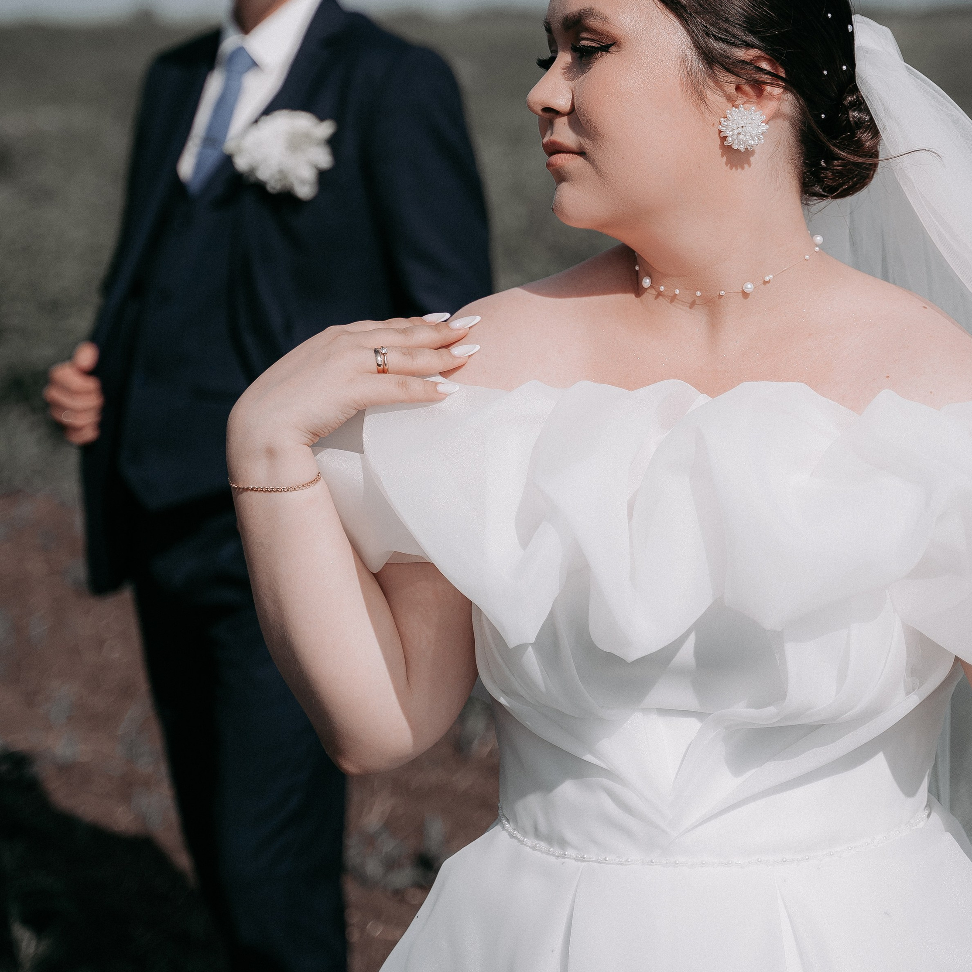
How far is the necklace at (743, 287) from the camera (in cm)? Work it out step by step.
Edge pixels: (636, 274), (823, 250)
True span: about 12.8 cm
Span in pixels = sqrt((823 - 636)^2 + (274 - 250)^2) = 189 px
Focal length: about 2830 px
Depth = focal length * true span / span in pixels = 2830 * 12.8 / 189 = 191.7 cm
